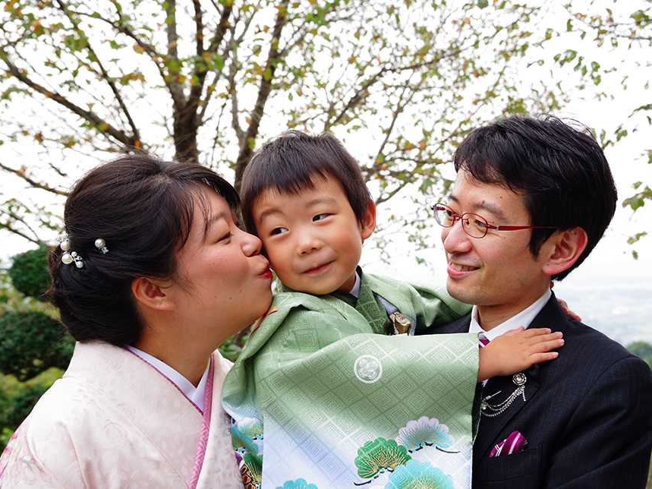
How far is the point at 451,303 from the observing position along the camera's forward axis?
103 inches

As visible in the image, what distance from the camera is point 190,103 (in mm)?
5407

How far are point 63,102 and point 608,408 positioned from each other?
5.19 metres

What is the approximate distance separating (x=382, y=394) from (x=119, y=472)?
3.28 feet

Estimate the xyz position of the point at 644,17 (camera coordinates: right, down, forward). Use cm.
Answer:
(251, -179, 409)

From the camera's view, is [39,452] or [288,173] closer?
[39,452]

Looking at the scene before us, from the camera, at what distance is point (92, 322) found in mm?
2146

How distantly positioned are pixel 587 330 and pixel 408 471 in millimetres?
876

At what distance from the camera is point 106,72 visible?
190 inches

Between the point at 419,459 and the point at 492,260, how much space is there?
2.51 ft

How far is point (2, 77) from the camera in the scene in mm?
5014

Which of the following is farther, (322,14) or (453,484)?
(322,14)

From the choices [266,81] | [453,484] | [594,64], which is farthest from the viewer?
[266,81]

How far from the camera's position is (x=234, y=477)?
6.69 feet

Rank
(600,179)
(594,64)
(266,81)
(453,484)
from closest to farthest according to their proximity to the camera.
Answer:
(453,484), (600,179), (594,64), (266,81)

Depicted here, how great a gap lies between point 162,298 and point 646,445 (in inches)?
69.9

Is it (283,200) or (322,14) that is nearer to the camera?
(283,200)

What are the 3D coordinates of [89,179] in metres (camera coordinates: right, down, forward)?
(-0.93, -0.26, 2.11)

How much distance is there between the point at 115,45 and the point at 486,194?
3.77 m

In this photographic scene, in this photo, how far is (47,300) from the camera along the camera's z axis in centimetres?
467

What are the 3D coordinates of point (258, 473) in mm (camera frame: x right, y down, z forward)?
(-251, 854, 1976)

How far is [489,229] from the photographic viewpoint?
1.97 m

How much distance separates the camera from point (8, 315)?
19.5 ft
